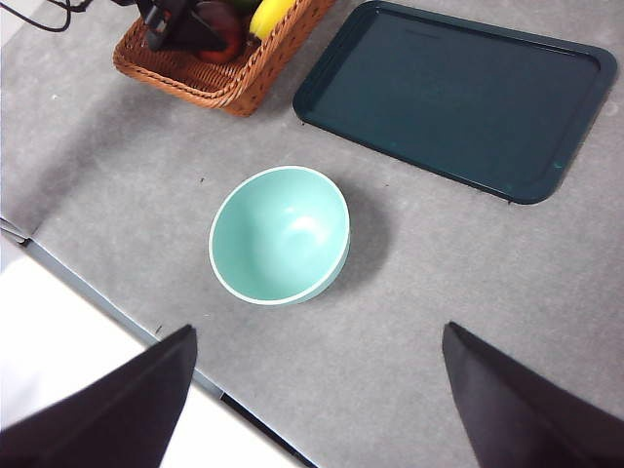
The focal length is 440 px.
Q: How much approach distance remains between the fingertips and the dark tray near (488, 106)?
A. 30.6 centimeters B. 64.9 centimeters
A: A
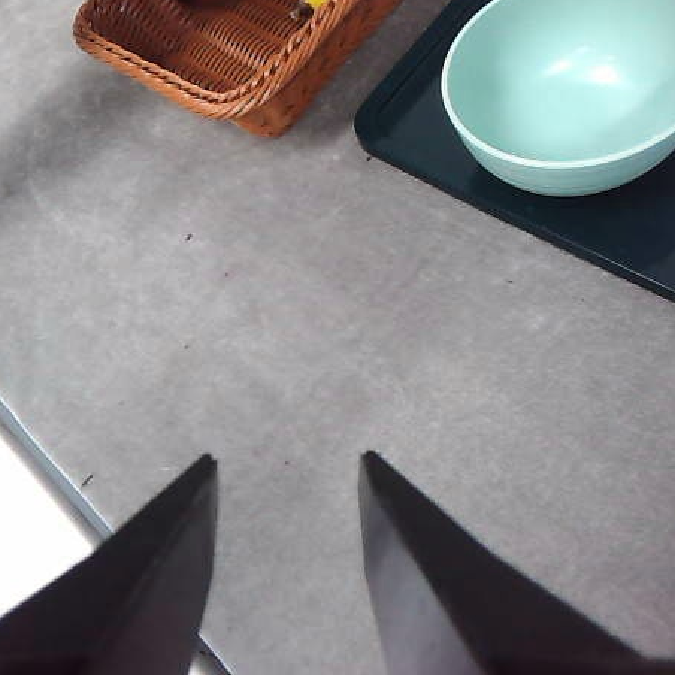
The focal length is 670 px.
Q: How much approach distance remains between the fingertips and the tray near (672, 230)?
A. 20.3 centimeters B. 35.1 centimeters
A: A
